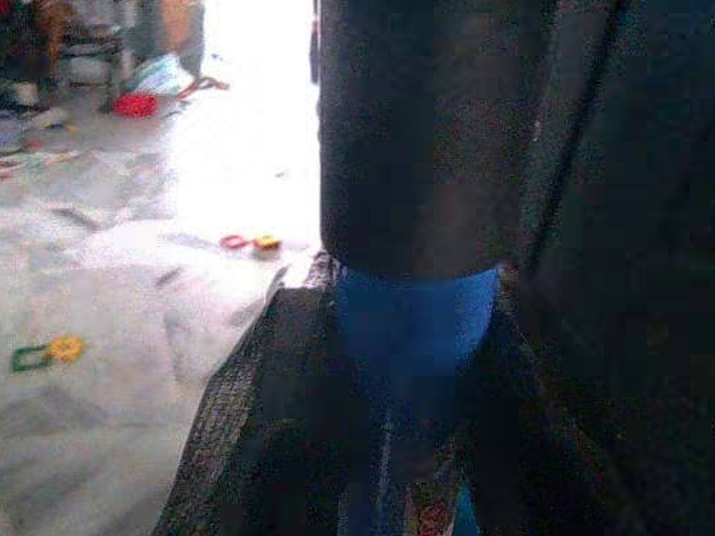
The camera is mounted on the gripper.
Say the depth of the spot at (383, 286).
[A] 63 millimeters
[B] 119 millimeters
[A]
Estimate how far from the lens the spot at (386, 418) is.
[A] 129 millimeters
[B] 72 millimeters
[B]
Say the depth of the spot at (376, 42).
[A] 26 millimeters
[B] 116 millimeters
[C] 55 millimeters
[C]
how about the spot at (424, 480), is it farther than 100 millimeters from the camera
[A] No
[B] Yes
[A]
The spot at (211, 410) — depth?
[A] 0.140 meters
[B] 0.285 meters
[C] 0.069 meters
[C]
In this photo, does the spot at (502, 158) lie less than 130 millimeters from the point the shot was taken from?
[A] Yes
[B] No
[A]
